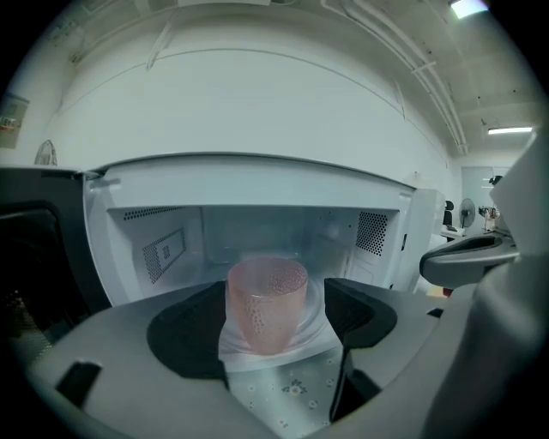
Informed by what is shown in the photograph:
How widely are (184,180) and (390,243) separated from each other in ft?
0.691

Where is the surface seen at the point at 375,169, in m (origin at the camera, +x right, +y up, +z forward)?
(0.085, 0.042, 0.091)

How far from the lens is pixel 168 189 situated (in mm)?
61

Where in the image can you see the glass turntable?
(313,330)

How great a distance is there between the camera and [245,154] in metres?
0.068

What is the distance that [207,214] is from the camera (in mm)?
304

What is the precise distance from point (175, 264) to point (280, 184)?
246mm

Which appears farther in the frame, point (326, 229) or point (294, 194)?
point (326, 229)

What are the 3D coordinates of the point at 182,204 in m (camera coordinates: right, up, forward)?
(-0.055, 0.008, 0.066)

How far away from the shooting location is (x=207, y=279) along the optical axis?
27.0cm

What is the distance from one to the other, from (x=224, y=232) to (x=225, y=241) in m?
0.025

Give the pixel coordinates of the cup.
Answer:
[266, 303]

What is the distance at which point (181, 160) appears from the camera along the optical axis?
0.060m

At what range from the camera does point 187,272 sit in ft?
0.763

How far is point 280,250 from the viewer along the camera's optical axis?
0.374 m

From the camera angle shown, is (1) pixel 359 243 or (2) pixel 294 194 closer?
(2) pixel 294 194

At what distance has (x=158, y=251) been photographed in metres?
0.151

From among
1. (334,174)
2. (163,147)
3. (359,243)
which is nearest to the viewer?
(163,147)

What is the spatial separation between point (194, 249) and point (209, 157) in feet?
0.932
